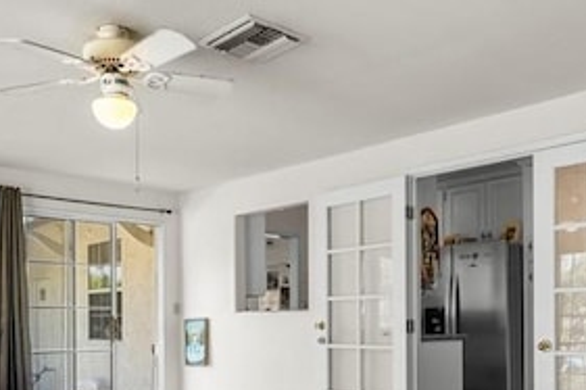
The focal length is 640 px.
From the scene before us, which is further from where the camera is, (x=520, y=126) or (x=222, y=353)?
(x=222, y=353)

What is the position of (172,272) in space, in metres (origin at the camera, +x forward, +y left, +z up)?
(6.67, 1.30, -0.83)

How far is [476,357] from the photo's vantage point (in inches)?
249

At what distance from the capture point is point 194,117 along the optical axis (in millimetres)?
4285

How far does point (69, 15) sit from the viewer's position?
2821mm

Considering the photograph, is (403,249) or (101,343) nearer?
(403,249)

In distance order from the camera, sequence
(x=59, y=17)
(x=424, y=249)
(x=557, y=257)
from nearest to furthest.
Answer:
(x=59, y=17) → (x=557, y=257) → (x=424, y=249)

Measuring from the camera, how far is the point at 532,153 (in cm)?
427

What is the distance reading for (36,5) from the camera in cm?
273

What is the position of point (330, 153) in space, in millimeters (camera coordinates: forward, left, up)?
(5389, -290, 315)

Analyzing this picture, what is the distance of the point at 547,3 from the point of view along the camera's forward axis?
2972 millimetres

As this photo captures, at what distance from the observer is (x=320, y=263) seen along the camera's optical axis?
17.5 ft

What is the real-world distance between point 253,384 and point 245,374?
0.15 metres

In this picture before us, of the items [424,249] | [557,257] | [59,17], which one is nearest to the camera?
[59,17]

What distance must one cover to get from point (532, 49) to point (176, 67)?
5.92 ft

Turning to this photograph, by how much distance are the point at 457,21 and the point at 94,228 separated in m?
4.44

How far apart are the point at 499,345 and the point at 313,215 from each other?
2345mm

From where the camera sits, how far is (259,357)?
578 centimetres

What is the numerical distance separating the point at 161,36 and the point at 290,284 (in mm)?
5127

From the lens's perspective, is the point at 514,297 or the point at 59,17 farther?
the point at 514,297

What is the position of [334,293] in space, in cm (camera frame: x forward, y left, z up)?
(520, -33, -82)

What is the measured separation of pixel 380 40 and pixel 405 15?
259mm

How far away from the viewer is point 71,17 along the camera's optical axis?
2.84 meters
